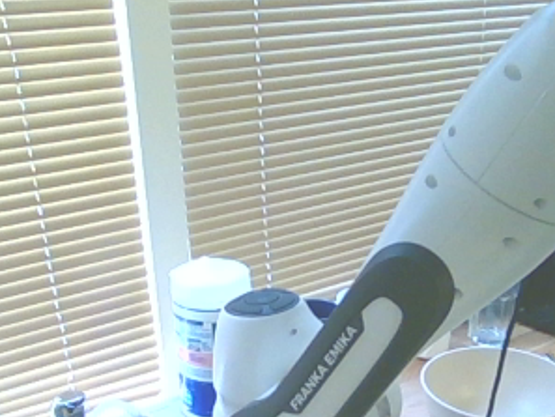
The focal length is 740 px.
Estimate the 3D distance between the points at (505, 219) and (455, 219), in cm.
3.0
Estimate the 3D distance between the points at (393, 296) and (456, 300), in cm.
4.1
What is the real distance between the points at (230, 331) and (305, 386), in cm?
14.4
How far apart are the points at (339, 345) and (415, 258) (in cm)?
7.9
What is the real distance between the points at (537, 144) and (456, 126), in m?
0.055
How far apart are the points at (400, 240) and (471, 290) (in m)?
0.056
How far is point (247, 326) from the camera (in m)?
0.648
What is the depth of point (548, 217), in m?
0.455
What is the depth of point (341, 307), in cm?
50.7
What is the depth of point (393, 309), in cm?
48.5
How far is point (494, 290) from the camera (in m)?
0.493
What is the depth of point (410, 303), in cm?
47.8
